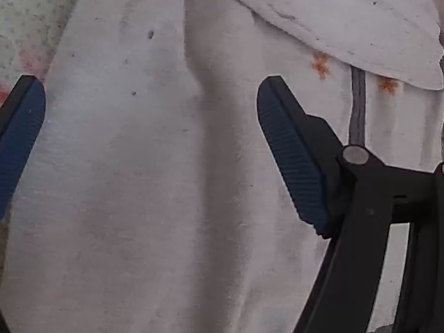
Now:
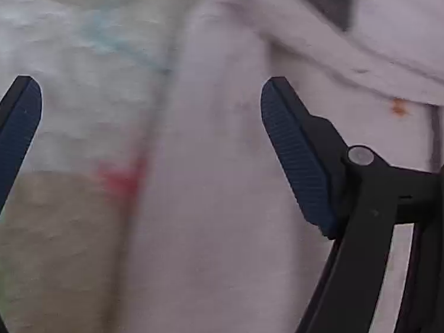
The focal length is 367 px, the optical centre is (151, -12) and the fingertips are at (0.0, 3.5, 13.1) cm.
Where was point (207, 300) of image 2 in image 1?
[107, 254]
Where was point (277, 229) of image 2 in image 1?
[185, 177]
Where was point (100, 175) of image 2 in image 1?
out of view
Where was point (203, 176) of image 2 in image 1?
[103, 107]
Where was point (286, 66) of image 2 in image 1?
out of view
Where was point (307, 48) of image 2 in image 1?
out of view
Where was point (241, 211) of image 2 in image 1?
[144, 152]
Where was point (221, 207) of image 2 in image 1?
[122, 145]
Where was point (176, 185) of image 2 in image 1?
[71, 114]
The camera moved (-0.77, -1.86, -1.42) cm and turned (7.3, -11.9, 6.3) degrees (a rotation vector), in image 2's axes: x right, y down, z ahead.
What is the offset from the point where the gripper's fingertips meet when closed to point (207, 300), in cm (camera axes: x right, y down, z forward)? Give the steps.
In image 1: (107, 254)
Lens distortion: too large to triangulate
Depth by eye ~ 11.4 cm
Right of the camera ~ 2.4 cm
Down from the camera ~ 13.4 cm
Offset = (right, down, depth) - fingertips = (2.4, 13.4, 11.4) - (0.0, 3.5, 13.1) = (2.4, 9.9, -1.7) cm
Between the fingers? no
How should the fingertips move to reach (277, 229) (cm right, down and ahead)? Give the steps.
In image 1: (185, 177)
Lens distortion: too large to triangulate
Depth by eye ~ 14.0 cm
Right of the camera ~ 6.0 cm
Down from the camera ~ 11.5 cm
Offset = (right, down, depth) - fingertips = (6.0, 11.5, 14.0) - (0.0, 3.5, 13.1) = (6.0, 8.0, 0.9) cm
Between the fingers? no
